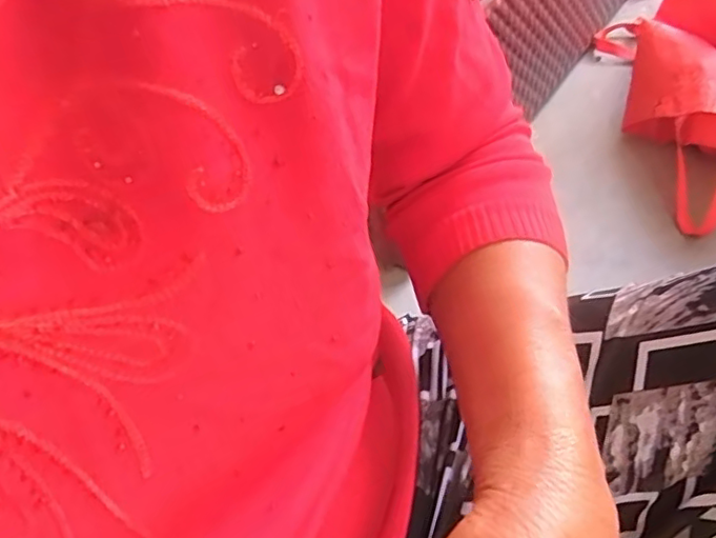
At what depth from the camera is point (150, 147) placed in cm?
16.3

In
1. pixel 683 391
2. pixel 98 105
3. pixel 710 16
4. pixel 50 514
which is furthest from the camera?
pixel 710 16

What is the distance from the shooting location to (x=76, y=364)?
17.3 centimetres

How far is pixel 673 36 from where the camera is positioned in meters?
0.930

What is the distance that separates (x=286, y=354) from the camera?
7.93 inches

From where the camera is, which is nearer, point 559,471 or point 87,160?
point 87,160

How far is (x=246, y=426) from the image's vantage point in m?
0.201

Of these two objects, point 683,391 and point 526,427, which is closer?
point 526,427

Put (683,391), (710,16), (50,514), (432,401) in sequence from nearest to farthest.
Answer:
(50,514) < (683,391) < (432,401) < (710,16)

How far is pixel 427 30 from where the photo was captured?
0.236 metres

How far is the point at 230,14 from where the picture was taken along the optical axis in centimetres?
16.3

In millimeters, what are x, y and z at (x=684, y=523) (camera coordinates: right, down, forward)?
(150, 117, 267)

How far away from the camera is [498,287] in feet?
0.801

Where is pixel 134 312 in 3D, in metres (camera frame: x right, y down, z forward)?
(-0.056, 0.011, 0.177)

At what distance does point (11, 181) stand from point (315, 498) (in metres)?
0.145

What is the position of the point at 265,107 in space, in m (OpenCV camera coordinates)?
(-0.024, -0.043, 0.176)

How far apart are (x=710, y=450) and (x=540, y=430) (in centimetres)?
12.2

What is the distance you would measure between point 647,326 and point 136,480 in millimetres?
242

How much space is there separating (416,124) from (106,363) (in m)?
0.150

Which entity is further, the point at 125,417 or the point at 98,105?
the point at 125,417

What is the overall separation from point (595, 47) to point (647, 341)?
3.601 ft

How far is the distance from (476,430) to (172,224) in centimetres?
12.2

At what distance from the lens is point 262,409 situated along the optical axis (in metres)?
0.202
